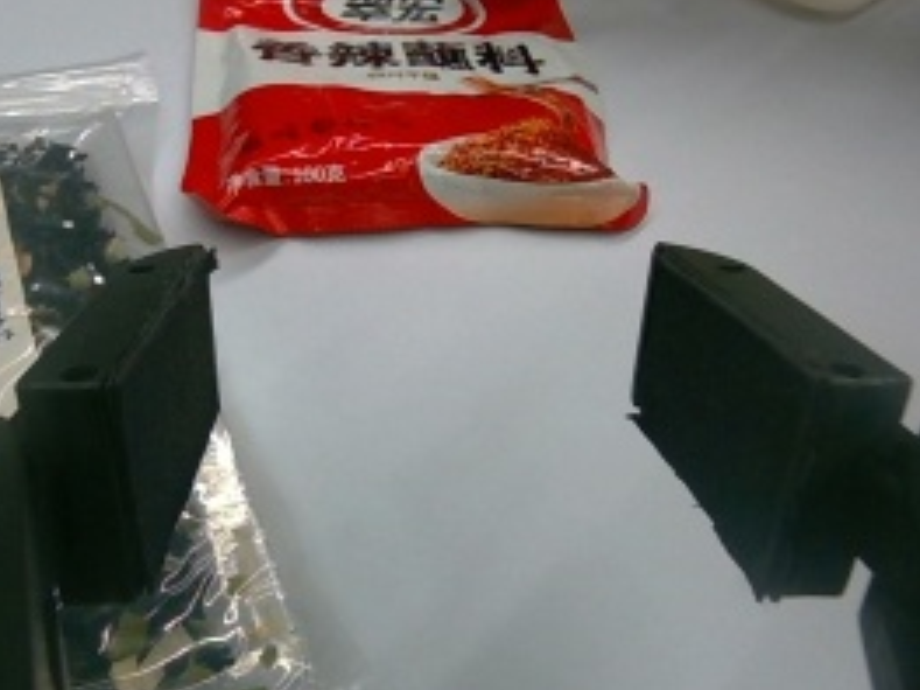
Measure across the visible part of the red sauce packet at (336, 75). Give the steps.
Real size ≈ 15.1 cm
Edge pixels: (194, 75), (582, 75)
Size in the image = 582 − 194 = 388 px
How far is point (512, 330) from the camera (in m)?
0.220
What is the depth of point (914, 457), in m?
0.073
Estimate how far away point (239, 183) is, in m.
0.231
